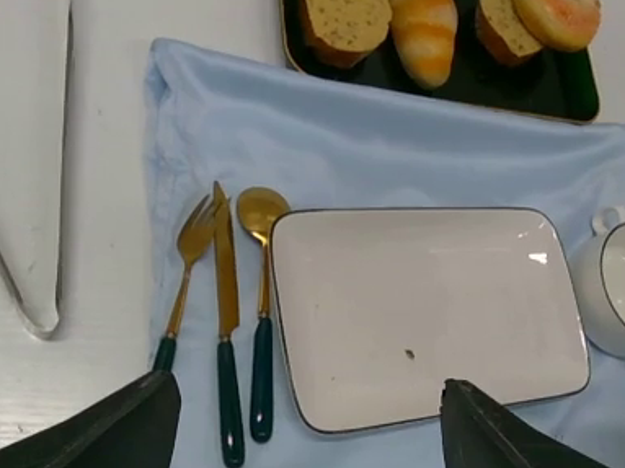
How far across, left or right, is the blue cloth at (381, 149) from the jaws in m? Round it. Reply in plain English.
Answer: Roughly 0.04 m to the right.
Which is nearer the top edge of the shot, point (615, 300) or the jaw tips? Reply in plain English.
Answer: Point (615, 300) is nearer the top of the shot than the jaw tips.
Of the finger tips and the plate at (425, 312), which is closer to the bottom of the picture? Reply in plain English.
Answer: The finger tips are nearer the bottom of the picture than the plate at (425, 312).
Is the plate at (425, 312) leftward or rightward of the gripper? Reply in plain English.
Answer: Should be right.
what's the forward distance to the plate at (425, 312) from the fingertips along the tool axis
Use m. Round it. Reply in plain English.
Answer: 0.22 m in the pointing direction.
